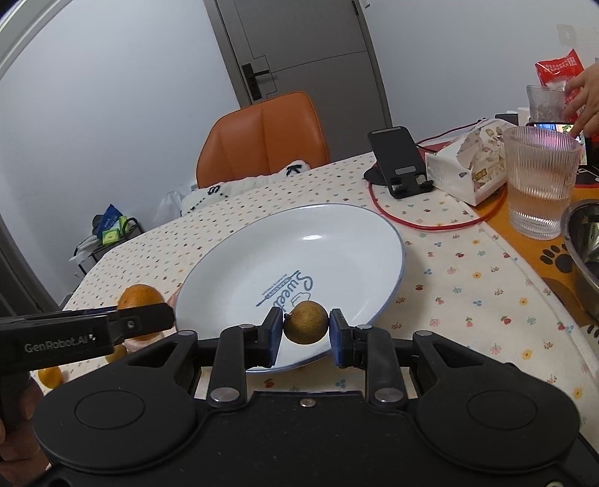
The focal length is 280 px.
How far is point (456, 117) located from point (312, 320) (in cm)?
118.0

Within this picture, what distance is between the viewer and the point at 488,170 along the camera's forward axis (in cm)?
27.0

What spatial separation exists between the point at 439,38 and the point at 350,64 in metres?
0.776

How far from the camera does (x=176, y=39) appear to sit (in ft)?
4.011

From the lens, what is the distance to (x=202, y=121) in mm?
1544

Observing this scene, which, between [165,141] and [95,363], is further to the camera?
[165,141]

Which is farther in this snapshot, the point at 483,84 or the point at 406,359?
the point at 483,84

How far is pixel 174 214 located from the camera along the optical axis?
158.2 centimetres

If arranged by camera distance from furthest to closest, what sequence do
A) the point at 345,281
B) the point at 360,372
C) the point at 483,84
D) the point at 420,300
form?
the point at 483,84 > the point at 345,281 > the point at 420,300 > the point at 360,372

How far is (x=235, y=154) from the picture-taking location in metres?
0.868

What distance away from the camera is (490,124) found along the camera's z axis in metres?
0.277

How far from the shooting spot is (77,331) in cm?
8.6

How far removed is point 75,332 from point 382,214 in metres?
0.327

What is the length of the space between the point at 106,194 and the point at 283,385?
2152 mm

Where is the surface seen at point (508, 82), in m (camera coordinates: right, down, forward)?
(0.616, -0.506, 0.576)

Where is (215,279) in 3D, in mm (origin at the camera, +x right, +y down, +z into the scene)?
(-98, 34, 285)

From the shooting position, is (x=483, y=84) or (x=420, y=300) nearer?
(x=420, y=300)

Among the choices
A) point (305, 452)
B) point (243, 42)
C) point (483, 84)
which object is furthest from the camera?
point (243, 42)

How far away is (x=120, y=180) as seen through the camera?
1.635m

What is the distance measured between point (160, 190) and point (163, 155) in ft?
0.844

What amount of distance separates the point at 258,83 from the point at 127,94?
0.888 metres

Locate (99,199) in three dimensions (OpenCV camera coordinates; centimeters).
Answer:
(-159.0, -36.2, 167.0)

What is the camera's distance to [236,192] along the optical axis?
2.625 feet
